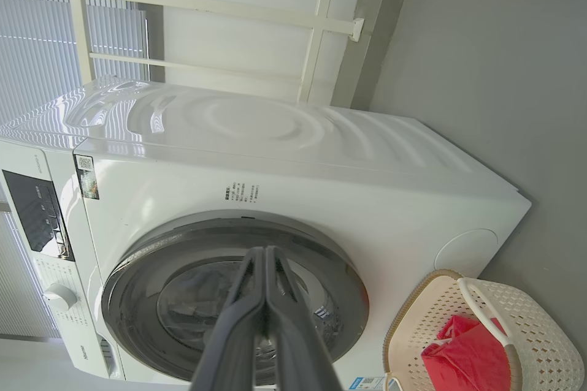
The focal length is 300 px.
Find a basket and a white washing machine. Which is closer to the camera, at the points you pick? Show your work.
Basket: pixel (546, 363), depth ≈ 36.0 cm
White washing machine: pixel (161, 176), depth ≈ 42.7 cm
Depths: 36.0 < 42.7
Closer to the camera: basket
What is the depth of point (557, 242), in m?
0.47
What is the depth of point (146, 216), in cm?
45.6
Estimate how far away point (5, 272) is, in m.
1.68
